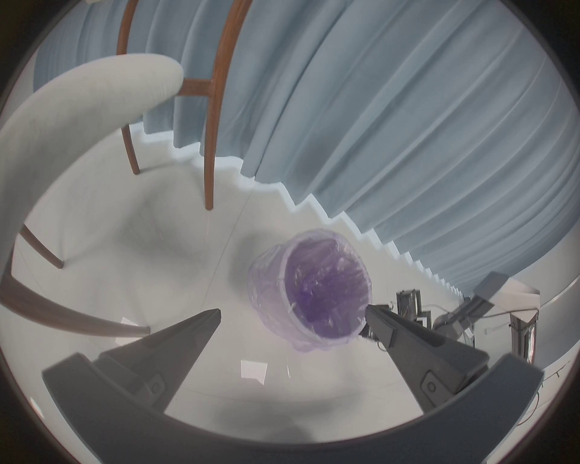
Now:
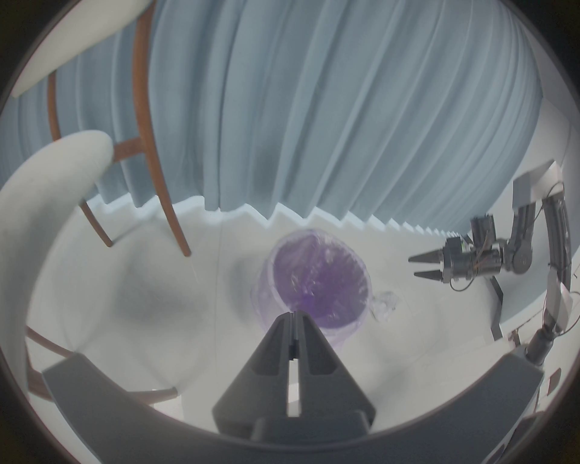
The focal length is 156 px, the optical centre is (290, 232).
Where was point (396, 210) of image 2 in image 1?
[416, 246]
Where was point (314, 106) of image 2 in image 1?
[383, 117]
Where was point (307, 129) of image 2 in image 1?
[367, 135]
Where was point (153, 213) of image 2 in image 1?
[189, 158]
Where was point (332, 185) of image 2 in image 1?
[367, 198]
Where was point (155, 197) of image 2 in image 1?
[197, 143]
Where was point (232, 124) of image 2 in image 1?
[300, 102]
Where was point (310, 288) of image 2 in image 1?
[311, 287]
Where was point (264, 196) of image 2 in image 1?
[301, 182]
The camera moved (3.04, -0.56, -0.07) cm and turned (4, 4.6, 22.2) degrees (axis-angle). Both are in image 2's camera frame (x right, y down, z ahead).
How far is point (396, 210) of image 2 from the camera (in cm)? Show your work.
Same point in image 1: (416, 246)
Lens distortion: too large to triangulate
Depth by eye: about 84.5 cm
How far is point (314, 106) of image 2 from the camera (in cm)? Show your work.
Same point in image 1: (383, 117)
Lens distortion: too large to triangulate
Depth by eye: about 45.2 cm
